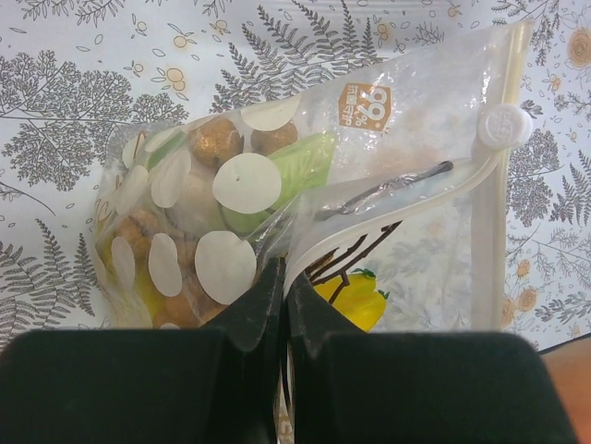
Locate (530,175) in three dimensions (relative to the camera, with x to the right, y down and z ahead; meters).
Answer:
(0.265, -0.055, 0.392)

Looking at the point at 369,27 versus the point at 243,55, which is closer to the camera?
the point at 243,55

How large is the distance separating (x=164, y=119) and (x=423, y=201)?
0.21m

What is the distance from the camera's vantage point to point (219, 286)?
0.15 metres

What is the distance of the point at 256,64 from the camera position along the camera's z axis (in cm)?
28.1

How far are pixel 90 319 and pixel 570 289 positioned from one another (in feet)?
1.71

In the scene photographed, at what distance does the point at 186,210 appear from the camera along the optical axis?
6.49 inches

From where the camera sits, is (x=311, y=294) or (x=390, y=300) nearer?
(x=311, y=294)

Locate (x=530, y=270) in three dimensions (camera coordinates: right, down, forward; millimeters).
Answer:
(278, 52, 411)

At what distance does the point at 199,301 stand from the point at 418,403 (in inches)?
5.47

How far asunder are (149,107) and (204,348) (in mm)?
264

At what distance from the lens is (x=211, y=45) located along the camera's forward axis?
26.8cm

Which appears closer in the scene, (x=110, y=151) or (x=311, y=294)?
(x=311, y=294)

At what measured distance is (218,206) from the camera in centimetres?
15.9

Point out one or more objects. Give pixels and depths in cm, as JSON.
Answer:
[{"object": "green-white leafy vegetable", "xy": [300, 162], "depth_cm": 15.9}]

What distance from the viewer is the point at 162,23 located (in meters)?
0.26

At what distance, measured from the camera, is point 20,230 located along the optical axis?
0.796 feet

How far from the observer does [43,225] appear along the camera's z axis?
24.7cm
